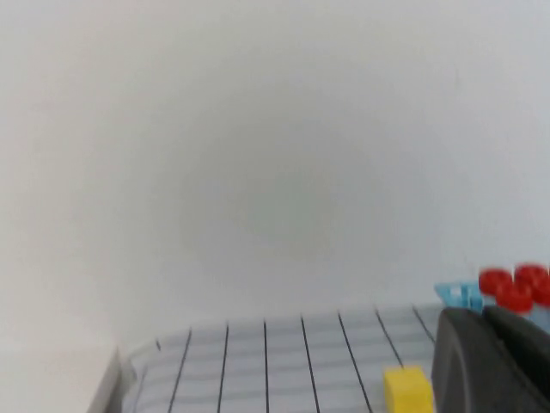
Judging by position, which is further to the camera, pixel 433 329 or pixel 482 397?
pixel 433 329

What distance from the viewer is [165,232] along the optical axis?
0.657 m

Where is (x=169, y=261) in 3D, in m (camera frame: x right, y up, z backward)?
(-0.137, -0.064, -0.669)

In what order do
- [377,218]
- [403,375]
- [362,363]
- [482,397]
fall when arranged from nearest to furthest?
[482,397], [403,375], [362,363], [377,218]

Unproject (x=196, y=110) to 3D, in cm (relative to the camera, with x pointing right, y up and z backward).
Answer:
(-9.4, 11.7, -61.3)

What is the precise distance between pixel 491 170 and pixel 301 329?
1.031 ft

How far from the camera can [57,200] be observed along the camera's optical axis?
63.1 centimetres

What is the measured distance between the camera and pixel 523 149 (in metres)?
0.657

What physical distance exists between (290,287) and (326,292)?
0.163 ft

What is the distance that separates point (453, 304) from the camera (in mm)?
592

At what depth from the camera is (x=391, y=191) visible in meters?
0.669

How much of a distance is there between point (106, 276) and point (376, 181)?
14.29 inches

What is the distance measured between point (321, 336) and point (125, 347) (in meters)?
0.259

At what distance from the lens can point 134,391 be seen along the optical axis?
57.7 centimetres

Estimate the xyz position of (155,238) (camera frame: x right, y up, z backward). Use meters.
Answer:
(-0.152, -0.035, -0.659)

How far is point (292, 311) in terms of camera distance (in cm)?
71.2

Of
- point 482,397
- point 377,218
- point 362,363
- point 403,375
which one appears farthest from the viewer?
point 377,218

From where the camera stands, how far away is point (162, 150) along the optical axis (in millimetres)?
624

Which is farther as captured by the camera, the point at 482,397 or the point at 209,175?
the point at 209,175

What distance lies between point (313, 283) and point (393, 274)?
108 mm

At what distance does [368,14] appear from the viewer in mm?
598

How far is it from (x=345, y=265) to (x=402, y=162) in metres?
0.154

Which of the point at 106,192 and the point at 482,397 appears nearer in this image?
the point at 482,397
